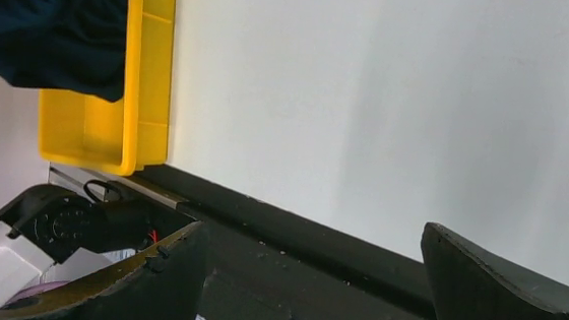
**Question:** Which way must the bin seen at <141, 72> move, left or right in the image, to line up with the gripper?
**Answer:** right

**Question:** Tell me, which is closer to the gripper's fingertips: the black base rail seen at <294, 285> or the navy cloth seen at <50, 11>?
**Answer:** black base rail

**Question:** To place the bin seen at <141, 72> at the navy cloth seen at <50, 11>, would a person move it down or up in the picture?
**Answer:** up

